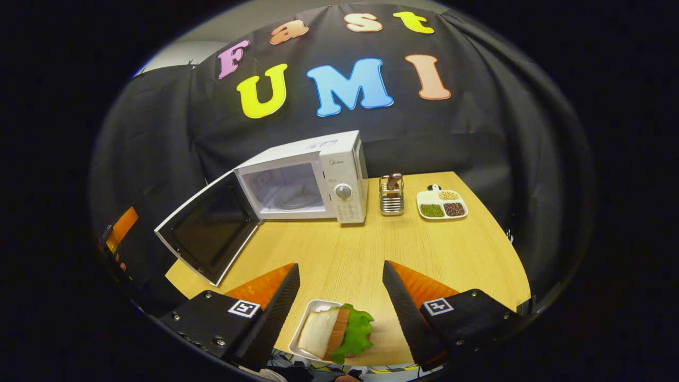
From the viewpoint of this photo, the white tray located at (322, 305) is 25.9cm away.
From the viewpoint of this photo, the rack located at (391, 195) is 46.3cm away.
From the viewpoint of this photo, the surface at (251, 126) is 73.8cm away.
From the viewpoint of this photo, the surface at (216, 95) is 65.2cm away.
